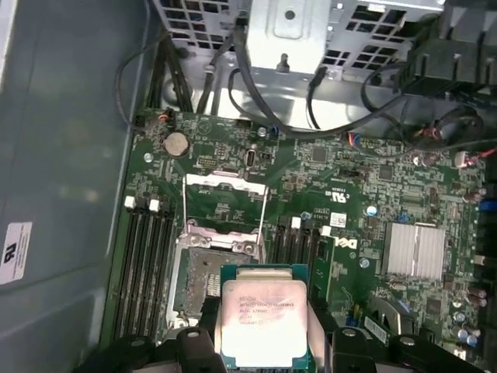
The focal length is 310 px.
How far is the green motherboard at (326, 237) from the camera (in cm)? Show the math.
Actual span ~ 30.1 cm
Edges: (118, 228), (473, 244)
Span in the image = sqrt((473 - 118)**2 + (244 - 228)**2) = 355 px
Depth = focal length * actual span / span in the image = 310 * 30.1 / 355 = 26.3 cm
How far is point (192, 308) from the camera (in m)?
0.254
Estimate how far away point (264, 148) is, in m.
0.267
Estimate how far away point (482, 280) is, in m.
0.252
